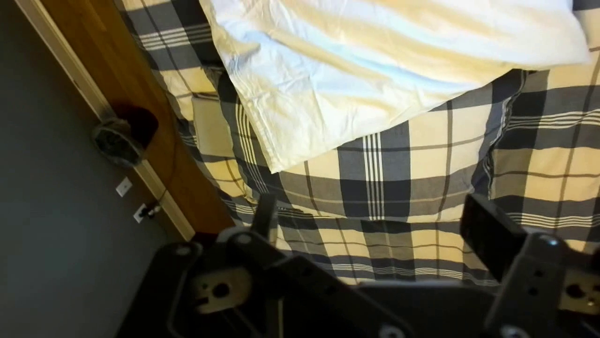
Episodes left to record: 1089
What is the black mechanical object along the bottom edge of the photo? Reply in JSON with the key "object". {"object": "robot gripper"}
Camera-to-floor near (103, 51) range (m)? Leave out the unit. 1.82
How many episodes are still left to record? 1089 episodes
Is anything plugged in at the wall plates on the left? Yes, a dark plug is in one of the wall plates.
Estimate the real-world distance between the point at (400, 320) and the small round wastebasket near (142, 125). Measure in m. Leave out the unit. 2.10
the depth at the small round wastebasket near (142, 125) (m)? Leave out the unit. 1.93
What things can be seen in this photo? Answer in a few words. Plaid bedding, white cloth, wooden floor, wall outlets, dark bin, gripper
